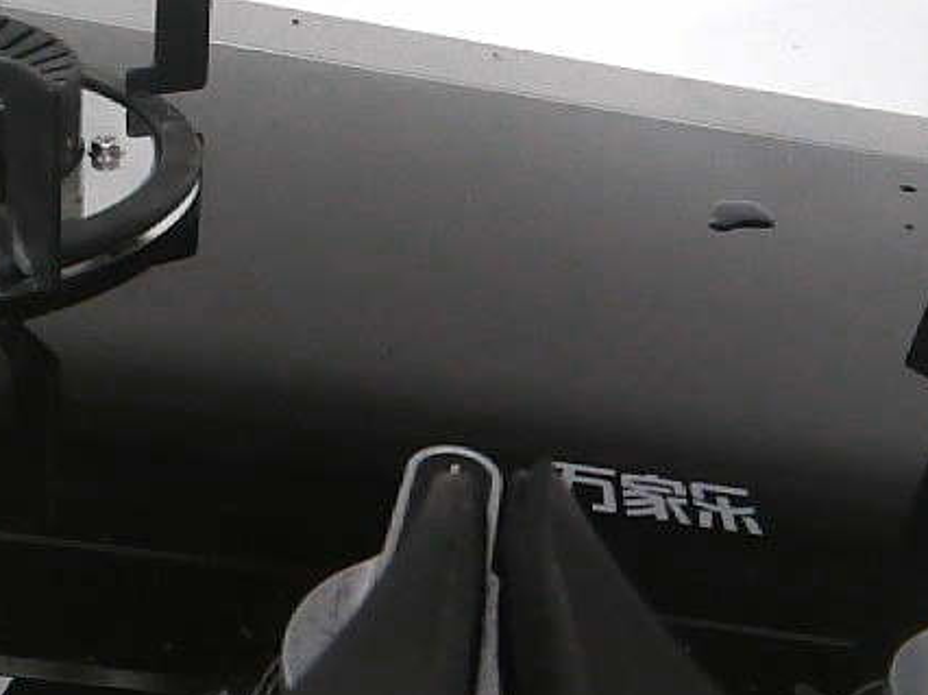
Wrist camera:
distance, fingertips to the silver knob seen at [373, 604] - 1.3 in.
